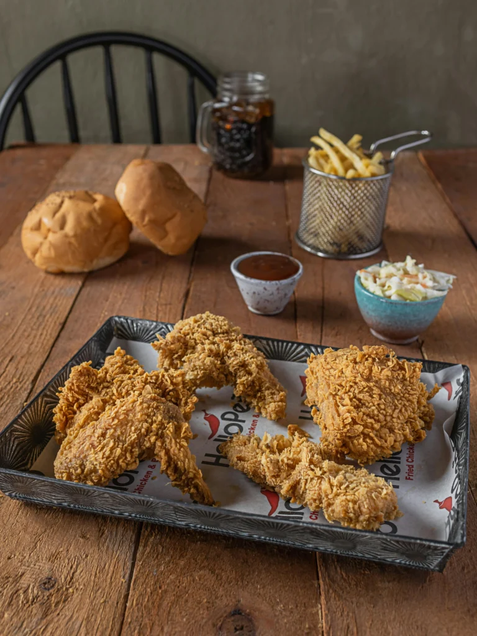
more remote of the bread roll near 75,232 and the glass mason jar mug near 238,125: glass mason jar mug
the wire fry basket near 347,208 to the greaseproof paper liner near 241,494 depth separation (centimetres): 30
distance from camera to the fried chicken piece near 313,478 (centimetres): 66
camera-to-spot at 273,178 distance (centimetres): 121
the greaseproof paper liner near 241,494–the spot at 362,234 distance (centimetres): 41
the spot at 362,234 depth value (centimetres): 100
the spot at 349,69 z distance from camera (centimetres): 144
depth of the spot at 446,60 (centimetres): 143
